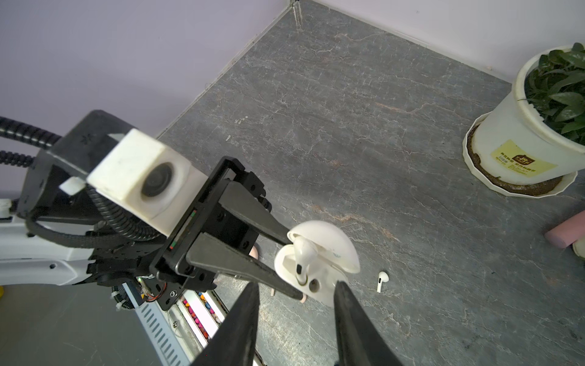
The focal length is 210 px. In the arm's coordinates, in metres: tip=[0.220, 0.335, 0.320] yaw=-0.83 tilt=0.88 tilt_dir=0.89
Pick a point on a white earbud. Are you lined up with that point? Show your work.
White earbud: pixel (382, 276)
Going straight down, the gripper lands at: (304, 289)
Error right in the picture ≈ 0.100 m
Error up in the picture ≈ 0.004 m
Picture right, in the arm's axes = (cos(yaw), sin(yaw)) = (cos(-0.83), sin(-0.83)) = (0.675, -0.738)
Picture up, in the arm's axes = (-sin(yaw), cos(yaw)) = (0.738, 0.675)
Move = error right × picture right + error up × picture up = 0.100 × (0.675, -0.738) + 0.004 × (0.738, 0.675) = (0.070, -0.071) m
Target = tip + move = (0.220, 0.335) + (0.070, -0.071) = (0.290, 0.264) m
Length of the move = √(0.070² + (-0.071)²) = 0.100 m
Lined up (within 0.02 m)? 0.100 ≥ 0.02, so no
